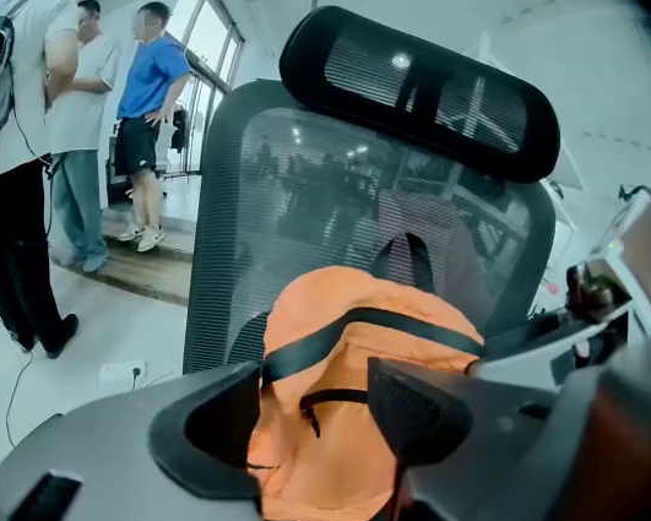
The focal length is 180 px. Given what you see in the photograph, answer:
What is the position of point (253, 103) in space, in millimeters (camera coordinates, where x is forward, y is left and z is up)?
(183, 85, 196)

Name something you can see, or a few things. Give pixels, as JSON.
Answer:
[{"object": "bag", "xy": [358, 424]}]

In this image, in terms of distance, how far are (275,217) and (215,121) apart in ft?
0.50

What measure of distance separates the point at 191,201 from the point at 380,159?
268.9 cm

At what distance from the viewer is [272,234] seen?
19.4 cm

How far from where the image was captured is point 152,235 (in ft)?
3.59

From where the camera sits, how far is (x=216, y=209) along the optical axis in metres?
0.19

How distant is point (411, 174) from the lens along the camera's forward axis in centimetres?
20.7

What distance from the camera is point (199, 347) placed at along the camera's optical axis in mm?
180

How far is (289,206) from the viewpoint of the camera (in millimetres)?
195

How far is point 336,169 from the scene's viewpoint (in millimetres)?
199

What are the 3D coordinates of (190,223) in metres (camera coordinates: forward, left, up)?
(1.434, 1.213, 0.352)

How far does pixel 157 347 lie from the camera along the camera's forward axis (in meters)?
0.69

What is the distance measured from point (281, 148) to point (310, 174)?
0.153ft

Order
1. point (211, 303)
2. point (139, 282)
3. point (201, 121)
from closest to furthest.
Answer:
point (211, 303) < point (139, 282) < point (201, 121)

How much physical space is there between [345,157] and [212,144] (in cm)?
16.0

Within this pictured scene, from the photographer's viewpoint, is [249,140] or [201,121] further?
[201,121]
